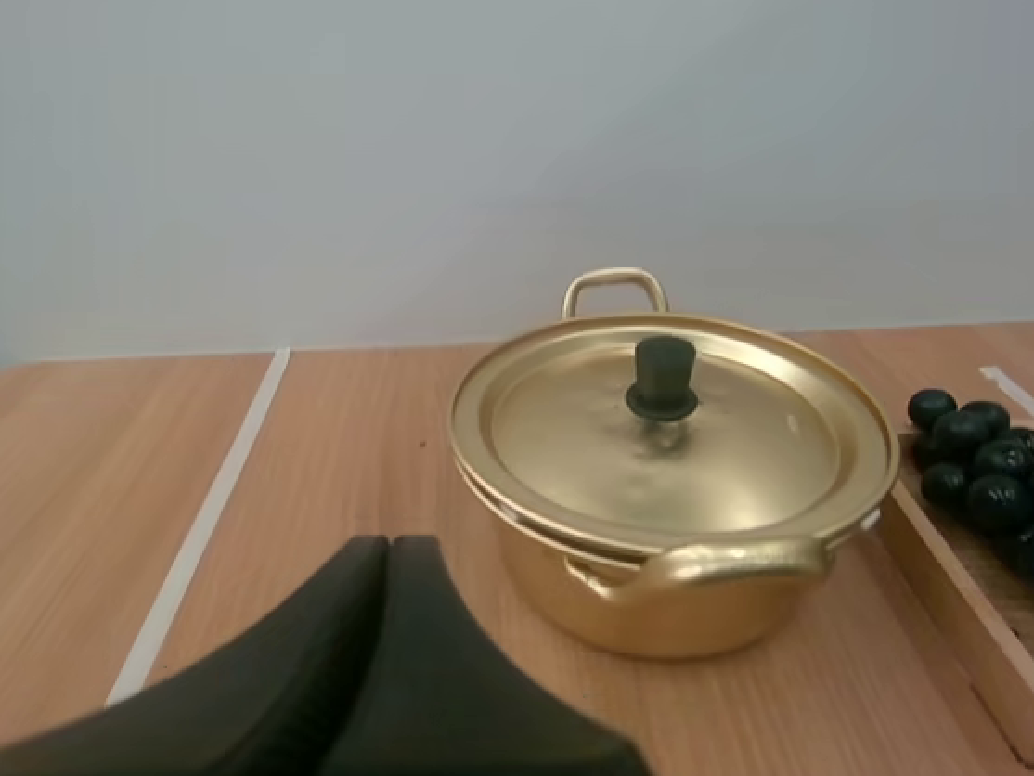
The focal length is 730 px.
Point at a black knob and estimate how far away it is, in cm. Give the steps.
Pixel: (659, 396)
Edge pixels: (661, 336), (661, 420)
Size in the image = 420 − 336 = 84 px
Real size ≈ 3.2 cm
Distance from the camera = focal length × real size / size in the image = 730 × 3.2 / 84 = 27.8 cm
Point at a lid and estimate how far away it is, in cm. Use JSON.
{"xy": [632, 433], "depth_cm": 27.4}
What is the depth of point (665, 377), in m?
0.273
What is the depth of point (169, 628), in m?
0.301
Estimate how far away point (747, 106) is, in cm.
41.7
